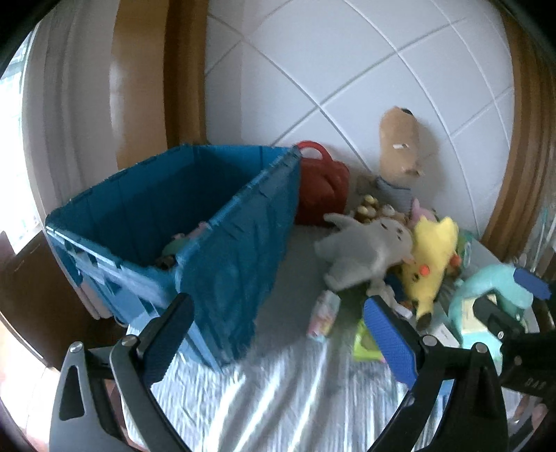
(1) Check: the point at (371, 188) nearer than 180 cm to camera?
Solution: yes
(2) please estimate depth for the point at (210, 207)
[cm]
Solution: 77.5 cm
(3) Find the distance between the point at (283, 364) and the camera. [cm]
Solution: 36.1 cm
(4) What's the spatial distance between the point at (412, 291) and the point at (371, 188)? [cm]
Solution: 43.8 cm
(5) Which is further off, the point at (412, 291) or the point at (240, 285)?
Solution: the point at (412, 291)
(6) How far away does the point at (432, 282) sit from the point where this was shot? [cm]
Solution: 40.0 cm
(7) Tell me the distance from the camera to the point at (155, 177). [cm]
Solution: 53.0 cm
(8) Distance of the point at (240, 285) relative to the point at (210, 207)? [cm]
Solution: 58.5 cm
